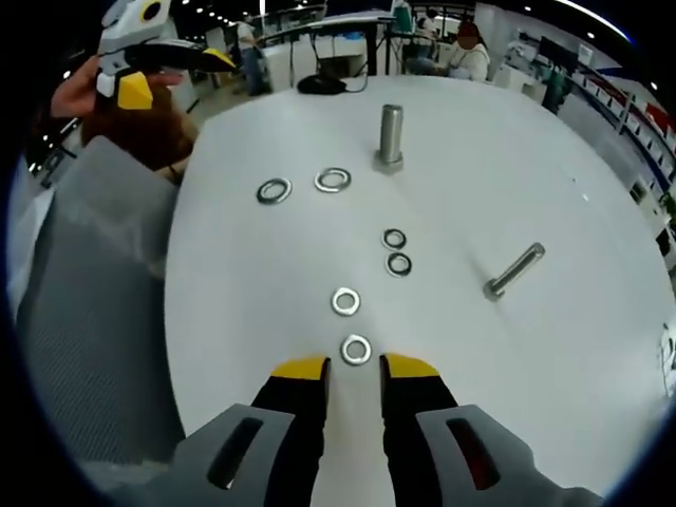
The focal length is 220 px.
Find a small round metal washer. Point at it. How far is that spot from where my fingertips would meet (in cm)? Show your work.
Where the fingertips would meet: pixel (353, 360), depth ≈ 12.5 cm
Small round metal washer: pixel (355, 361), depth ≈ 12.4 cm
Forward = object depth − fingertip depth = 12.4 − 12.5 = -0.1 cm
Right of the fingertips ≈ 0.1 cm
Down from the fingertips ≈ 0.1 cm
Straight-line distance = √(forward² + right² + down²) = √((-0.1)² + 0.1² + 0.1²) = 0.2 cm
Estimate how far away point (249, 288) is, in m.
0.15
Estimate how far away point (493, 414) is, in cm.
9.6
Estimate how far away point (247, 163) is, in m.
0.24
